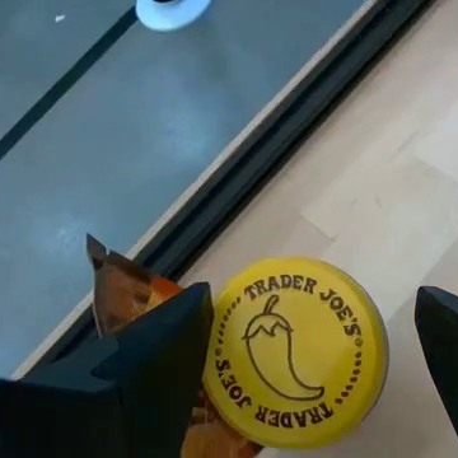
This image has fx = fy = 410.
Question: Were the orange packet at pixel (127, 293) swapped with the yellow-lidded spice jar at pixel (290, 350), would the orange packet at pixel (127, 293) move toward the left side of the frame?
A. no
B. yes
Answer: A

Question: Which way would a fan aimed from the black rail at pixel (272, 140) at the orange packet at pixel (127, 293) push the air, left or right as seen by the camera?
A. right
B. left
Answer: B

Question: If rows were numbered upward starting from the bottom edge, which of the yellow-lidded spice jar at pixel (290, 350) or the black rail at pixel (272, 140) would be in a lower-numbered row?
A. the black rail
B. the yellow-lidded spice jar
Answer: B

